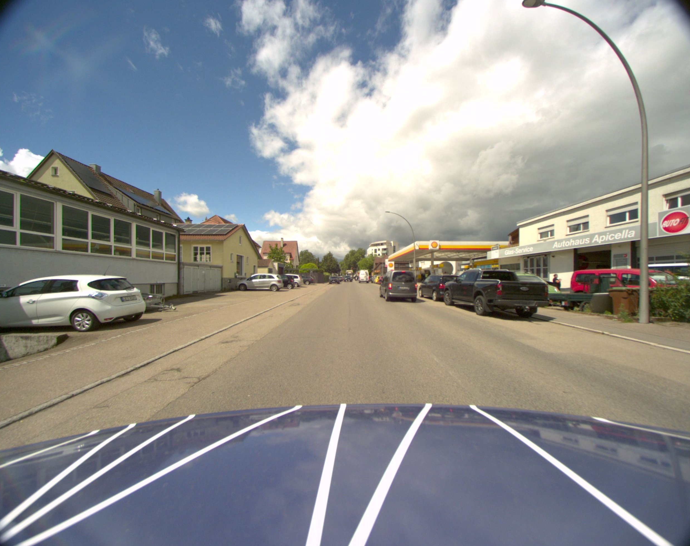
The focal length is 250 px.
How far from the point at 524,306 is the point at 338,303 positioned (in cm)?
914

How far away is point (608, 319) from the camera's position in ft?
31.4

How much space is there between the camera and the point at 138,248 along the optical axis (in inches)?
587

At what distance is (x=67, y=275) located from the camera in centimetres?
984

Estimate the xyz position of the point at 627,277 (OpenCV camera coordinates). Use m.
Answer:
(13.13, 0.20, 11.81)

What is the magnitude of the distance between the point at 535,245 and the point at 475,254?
21.7 m

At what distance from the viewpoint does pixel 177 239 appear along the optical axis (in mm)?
16331

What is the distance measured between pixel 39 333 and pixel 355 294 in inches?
686

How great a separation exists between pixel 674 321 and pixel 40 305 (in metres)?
17.8

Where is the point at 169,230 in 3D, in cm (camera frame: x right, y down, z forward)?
(-1078, -260, 1548)

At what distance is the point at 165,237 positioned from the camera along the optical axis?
53.1ft

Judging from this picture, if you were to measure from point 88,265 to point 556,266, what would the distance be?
32.6 meters

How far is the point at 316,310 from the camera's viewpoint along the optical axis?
1196 cm

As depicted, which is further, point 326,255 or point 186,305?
point 326,255

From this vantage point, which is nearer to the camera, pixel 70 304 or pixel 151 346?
pixel 151 346

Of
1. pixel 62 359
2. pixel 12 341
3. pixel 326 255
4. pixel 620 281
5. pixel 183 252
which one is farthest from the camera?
pixel 326 255

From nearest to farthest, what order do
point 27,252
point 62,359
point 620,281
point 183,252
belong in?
point 62,359
point 27,252
point 620,281
point 183,252

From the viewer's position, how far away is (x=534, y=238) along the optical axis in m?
25.8

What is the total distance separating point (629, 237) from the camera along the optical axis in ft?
53.5

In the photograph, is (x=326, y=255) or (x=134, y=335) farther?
(x=326, y=255)

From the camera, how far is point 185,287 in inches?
660

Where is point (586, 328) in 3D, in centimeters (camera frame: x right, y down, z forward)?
(773, 179, 808)

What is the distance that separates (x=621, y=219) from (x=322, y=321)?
78.5 ft
